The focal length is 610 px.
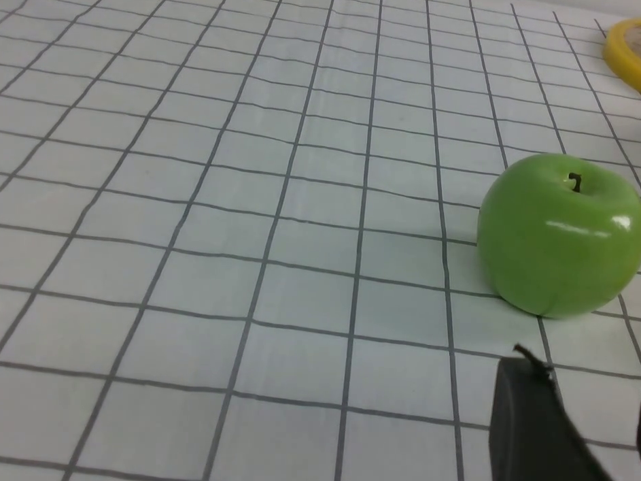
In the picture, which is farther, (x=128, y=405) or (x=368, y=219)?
(x=368, y=219)

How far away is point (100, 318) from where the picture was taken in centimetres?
27.0

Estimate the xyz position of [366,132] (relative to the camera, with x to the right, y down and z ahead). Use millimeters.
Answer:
(31, -73, 416)

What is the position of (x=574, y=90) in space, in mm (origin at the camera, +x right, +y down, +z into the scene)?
(215, -127, 513)

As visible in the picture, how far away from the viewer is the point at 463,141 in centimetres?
42.5

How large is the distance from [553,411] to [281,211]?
10.12 inches

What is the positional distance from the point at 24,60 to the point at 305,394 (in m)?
0.320

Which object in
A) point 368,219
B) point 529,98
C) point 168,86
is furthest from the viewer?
point 529,98

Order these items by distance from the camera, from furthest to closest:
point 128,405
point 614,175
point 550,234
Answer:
point 614,175
point 550,234
point 128,405

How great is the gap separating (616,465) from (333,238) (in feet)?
0.554

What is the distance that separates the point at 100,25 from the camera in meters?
0.482

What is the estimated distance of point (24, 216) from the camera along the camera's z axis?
0.313 metres

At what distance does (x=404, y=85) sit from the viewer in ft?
1.566

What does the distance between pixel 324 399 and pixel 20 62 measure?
1.058 ft

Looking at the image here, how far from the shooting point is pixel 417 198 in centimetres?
36.6

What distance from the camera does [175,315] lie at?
0.906 ft

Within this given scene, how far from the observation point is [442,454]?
0.238m

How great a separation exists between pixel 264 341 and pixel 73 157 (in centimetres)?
16.7

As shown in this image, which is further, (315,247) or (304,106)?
(304,106)

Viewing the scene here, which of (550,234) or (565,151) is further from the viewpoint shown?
(565,151)

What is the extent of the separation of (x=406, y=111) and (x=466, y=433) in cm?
26.4

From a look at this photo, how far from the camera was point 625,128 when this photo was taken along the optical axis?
1.554 feet

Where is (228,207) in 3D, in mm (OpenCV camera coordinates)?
(-50, -18, 337)
